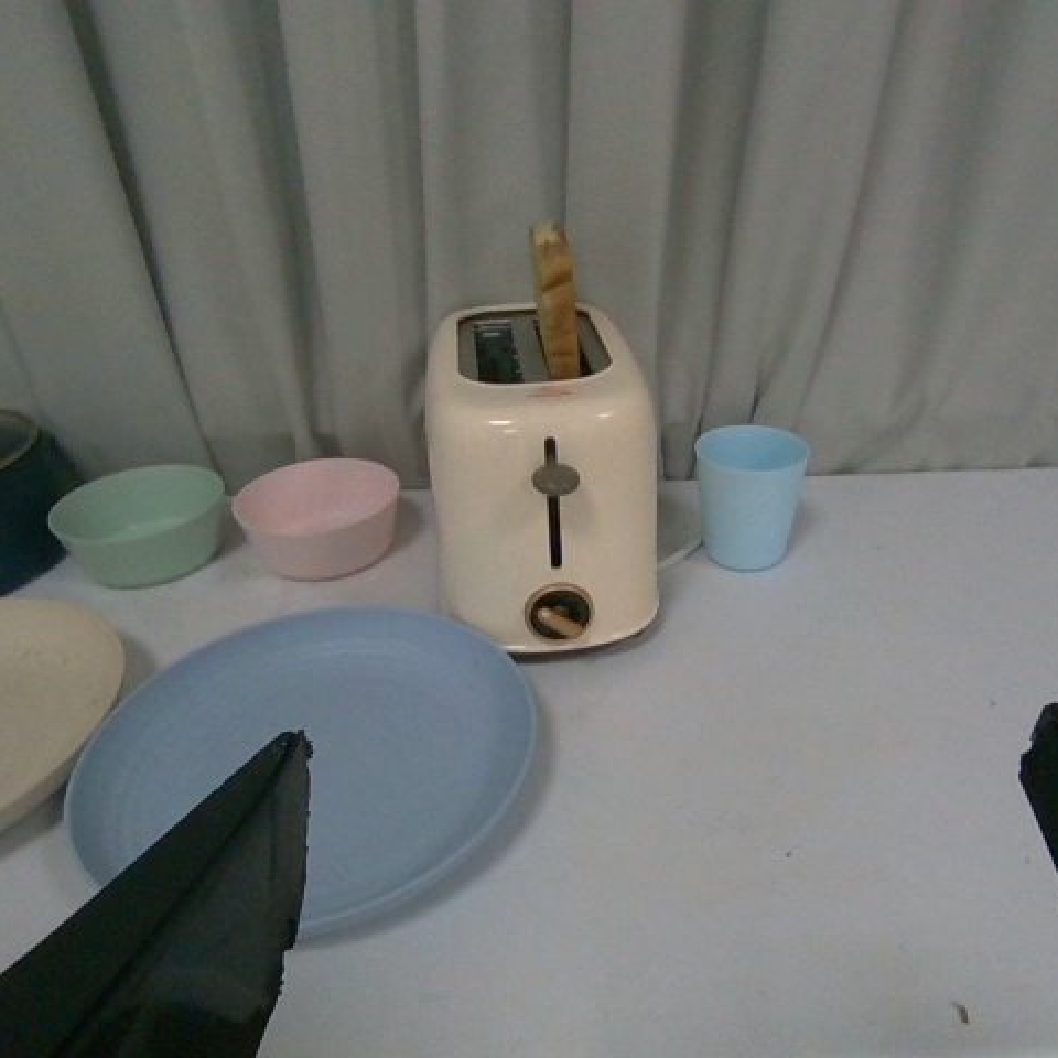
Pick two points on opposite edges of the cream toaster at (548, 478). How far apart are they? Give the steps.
Physical size ≈ 12.7 cm
Opposite edges: (431, 480), (656, 477)
Size in pixels = √((656 - 431)² + (480 - 477)²) = 225 px
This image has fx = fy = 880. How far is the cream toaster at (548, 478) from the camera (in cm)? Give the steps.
Depth = focal length · physical size / size in pixels = 880 · 12.7 / 225 = 49.7 cm
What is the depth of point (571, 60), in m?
0.538
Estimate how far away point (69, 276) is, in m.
0.610
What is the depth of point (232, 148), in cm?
56.0
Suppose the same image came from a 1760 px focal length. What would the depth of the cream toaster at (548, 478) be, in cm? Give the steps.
Depth = focal length · physical size / size in pixels = 1760 · 12.7 / 225 = 99.3 cm
